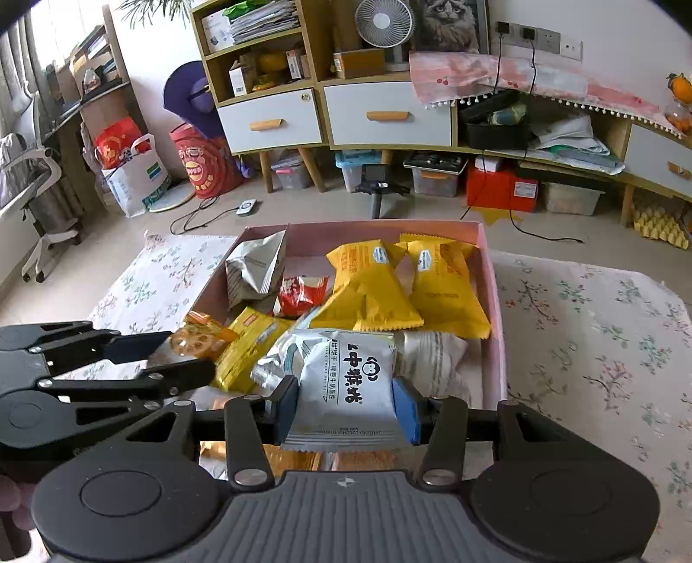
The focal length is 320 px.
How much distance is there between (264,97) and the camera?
827 mm

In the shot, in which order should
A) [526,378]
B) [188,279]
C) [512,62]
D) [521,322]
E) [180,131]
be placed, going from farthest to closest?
[180,131] > [512,62] > [188,279] > [521,322] > [526,378]

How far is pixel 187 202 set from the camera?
1.290m

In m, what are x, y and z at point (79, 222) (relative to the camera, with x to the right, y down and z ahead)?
(-1.770, -0.550, 1.518)

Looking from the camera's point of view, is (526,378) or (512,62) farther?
(512,62)

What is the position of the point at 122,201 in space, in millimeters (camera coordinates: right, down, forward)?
(-1162, -539, 1294)

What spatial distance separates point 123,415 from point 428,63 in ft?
3.130

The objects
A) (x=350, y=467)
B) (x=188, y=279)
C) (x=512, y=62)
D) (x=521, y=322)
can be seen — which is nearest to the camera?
(x=350, y=467)

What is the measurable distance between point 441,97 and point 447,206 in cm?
35.2

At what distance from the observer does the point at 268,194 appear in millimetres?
1163

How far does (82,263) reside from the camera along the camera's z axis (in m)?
1.207

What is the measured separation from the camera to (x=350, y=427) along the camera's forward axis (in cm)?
12.4

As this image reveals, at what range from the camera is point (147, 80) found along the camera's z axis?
1.074m

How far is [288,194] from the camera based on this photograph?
1.136 meters

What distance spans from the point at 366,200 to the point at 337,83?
400 millimetres

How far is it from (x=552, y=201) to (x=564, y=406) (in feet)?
2.945

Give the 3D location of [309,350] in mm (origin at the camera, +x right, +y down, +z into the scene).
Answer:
(-17, 19, 141)

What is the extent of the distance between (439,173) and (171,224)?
1035mm

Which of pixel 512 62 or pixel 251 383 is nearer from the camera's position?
pixel 251 383

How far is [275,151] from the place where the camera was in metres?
1.054

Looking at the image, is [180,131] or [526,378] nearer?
[526,378]

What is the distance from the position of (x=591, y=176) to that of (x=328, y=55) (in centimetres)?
87.4

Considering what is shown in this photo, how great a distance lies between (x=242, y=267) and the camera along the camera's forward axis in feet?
0.951
